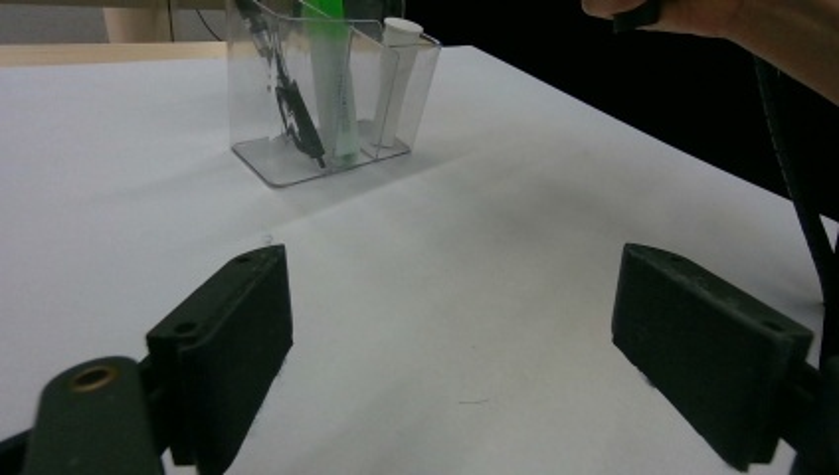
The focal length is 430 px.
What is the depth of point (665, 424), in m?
0.201
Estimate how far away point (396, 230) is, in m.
0.264
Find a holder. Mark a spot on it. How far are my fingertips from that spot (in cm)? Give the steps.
Where the fingertips would meet: at (455, 266), depth ≈ 11.4 cm
Holder: at (331, 74), depth ≈ 24.1 cm
Ahead = object depth - fingertip depth = 24.1 - 11.4 = 12.7 cm
Right of the fingertips ≈ -5.9 cm
Down from the fingertips ≈ -10.0 cm
Total distance = √(ahead² + right² + down²) = √(12.7² + (-5.9)² + (-10.0)²) = 17.2 cm
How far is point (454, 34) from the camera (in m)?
0.834
